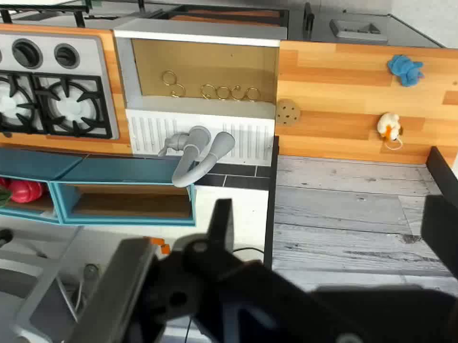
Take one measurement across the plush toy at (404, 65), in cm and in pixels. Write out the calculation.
Real size ~ 7.0 cm
Opposite edges: (394, 55), (418, 80)
Size in pixels = sqrt((418 - 394)**2 + (80 - 55)**2) = 35 px
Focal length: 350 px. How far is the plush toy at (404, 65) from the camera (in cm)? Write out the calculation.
Distance = focal length * real size / size in pixels = 350 * 7.0 / 35 = 70.0 cm
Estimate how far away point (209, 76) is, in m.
0.813
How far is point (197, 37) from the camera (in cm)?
73.1
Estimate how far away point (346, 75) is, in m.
0.710
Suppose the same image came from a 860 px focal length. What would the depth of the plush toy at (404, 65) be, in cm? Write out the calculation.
Distance = focal length * real size / size in pixels = 860 * 7.0 / 35 = 172.0 cm
